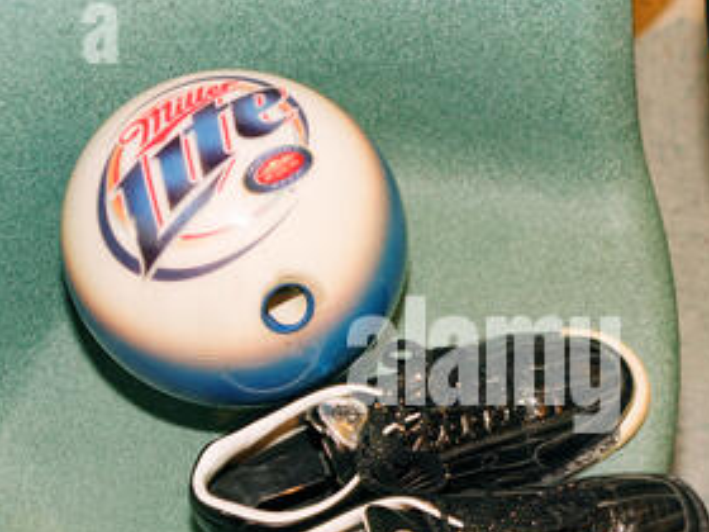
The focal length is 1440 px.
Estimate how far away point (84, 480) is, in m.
0.951
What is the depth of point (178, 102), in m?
0.844
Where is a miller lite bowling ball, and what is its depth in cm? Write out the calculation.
Position in the image: (231, 239)
Edge pixels: (64, 203), (403, 274)
Size in the image = sqrt((403 - 64)^2 + (274 - 203)^2) = 346 px
True size ≈ 20.1 cm
Distance = focal length * true size / size in the image = 1440 * 20.1 / 346 = 83.7 cm
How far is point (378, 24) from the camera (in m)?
0.940
